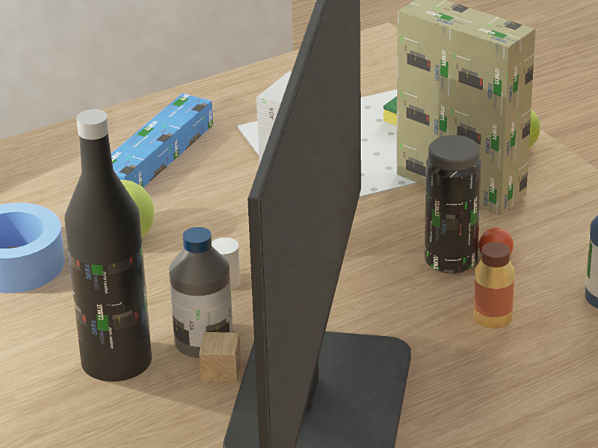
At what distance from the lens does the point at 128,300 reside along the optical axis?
6.087 ft

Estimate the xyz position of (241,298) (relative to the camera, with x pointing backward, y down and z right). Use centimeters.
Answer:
(-202.3, 8.3, -6.4)

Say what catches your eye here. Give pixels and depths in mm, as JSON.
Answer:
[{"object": "block", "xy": [220, 357], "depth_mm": 1879}]

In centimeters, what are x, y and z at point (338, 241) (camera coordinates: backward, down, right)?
(-188.5, 1.8, 4.1)

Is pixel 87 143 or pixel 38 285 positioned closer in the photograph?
pixel 87 143

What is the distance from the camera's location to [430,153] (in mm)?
1983

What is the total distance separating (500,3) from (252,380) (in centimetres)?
235.9

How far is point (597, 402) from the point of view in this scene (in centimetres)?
185.6

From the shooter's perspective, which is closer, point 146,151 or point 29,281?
point 29,281

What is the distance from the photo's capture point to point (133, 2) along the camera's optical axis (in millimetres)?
2690

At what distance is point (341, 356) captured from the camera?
6.282ft

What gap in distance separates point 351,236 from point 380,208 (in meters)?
0.069

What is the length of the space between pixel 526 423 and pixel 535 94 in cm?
198.5

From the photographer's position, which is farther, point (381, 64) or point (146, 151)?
point (381, 64)

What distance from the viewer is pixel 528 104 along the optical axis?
6.907ft

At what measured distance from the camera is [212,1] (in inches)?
108.85

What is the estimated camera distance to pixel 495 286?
193.5 centimetres

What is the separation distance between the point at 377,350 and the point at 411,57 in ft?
1.276
